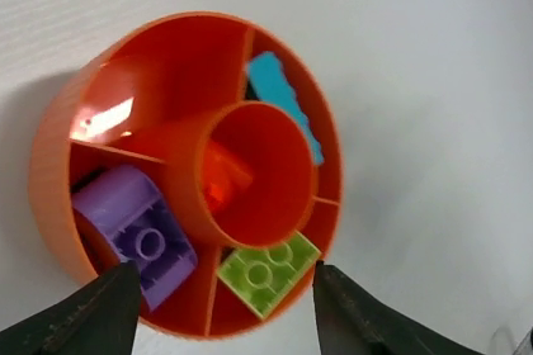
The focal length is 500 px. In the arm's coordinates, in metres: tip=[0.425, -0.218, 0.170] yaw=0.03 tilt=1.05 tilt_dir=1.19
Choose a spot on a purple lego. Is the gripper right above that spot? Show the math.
Purple lego: pixel (122, 203)
Where the gripper would land: (75, 259)
Error right in the picture ≈ -0.006 m (as if seen from straight overhead; perspective puts the point's pixel right of the landing spot)
Error up in the picture ≈ 0.026 m
Picture right, in the arm's axes = (cos(yaw), sin(yaw)) = (cos(0.03), sin(0.03)) = (1.000, 0.030)
Picture up, in the arm's axes = (-sin(yaw), cos(yaw)) = (-0.030, 1.000)
Move = error right * picture right + error up * picture up = -0.006 * (1.000, 0.030) + 0.026 * (-0.030, 1.000) = (-0.007, 0.026) m
Target = tip + move = (0.425, -0.218) + (-0.007, 0.026) = (0.418, -0.192) m
Length of the move = sqrt((-0.007)^2 + 0.026^2) = 0.027 m
Lined up (within 0.02 m)? 0.027 >= 0.02, so no
